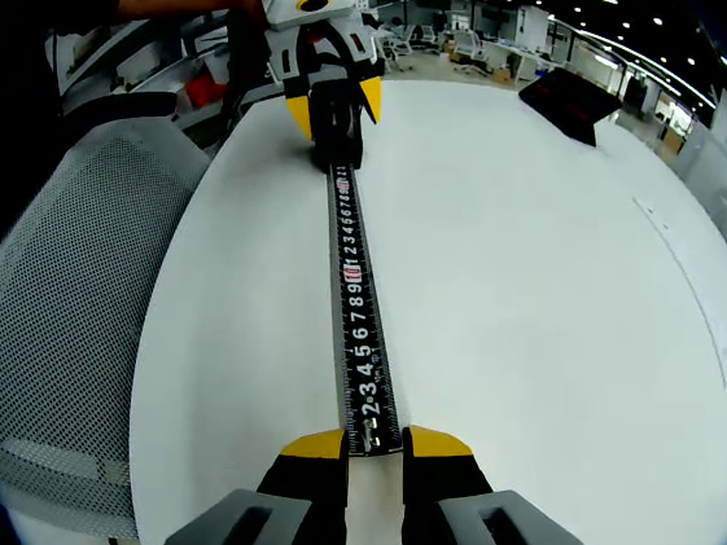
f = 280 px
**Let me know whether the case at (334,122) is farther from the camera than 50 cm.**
no

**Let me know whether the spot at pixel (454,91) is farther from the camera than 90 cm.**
no

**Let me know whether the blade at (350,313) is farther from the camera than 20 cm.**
no

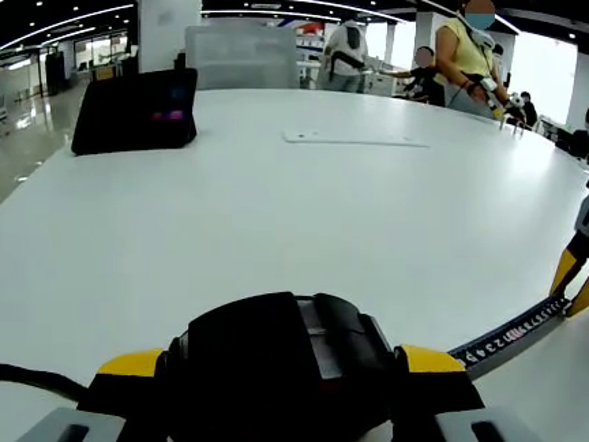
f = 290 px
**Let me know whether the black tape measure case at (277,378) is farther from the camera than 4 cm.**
yes

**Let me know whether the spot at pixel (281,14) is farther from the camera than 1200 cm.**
no

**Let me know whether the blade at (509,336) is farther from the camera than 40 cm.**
no

